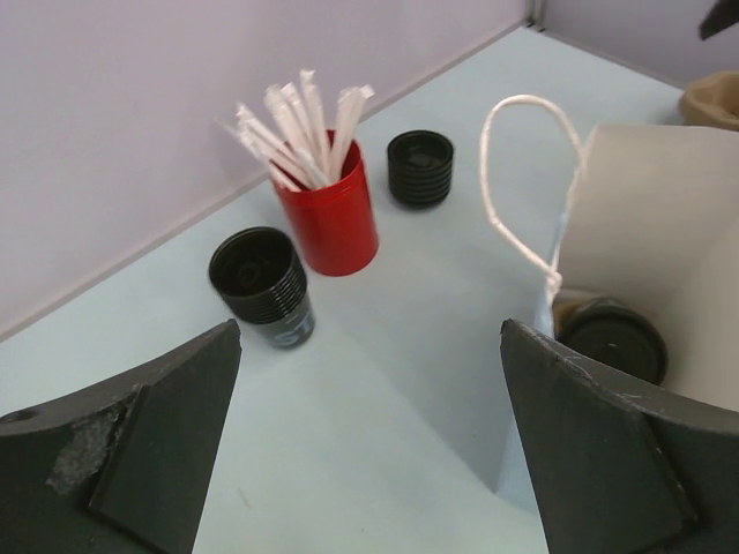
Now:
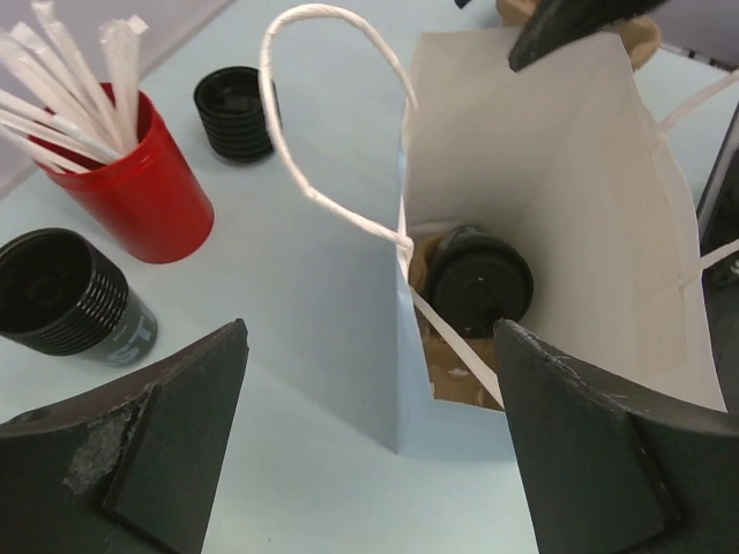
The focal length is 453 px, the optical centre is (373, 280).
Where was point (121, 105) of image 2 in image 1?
[337, 148]
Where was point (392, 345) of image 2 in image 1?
hidden
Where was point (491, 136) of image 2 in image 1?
[648, 218]
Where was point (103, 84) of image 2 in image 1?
[329, 131]
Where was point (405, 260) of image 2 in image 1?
[551, 292]
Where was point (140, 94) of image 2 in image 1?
[352, 141]
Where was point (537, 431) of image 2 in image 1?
on the gripper
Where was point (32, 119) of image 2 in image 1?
[276, 148]
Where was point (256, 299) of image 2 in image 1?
[398, 323]
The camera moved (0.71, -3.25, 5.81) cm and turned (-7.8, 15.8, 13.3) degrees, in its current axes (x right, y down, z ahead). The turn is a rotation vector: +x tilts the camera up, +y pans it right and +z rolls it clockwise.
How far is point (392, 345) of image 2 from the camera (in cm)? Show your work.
Same point in image 1: hidden, so can't triangulate
Estimated depth ~ 44.9 cm
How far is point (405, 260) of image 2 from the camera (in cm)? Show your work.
Same point in image 1: (551, 292)
Lens distortion: small
Without the rotation = (551, 292) rotated by (7.8, -15.8, -13.3) degrees = (411, 206)
Shift in y = 206 - 260 = -54 px
Pixels from centre = 206 - 280 = -74 px
Depth = (focal length * move down - pixels from centre * move ahead) / shift = (453 * (-3.25) - (-74) * 5.81) / (-54) = (-1472.25 - (-429.94)) / (-54) = -1042.31 / (-54) = 19.3 cm
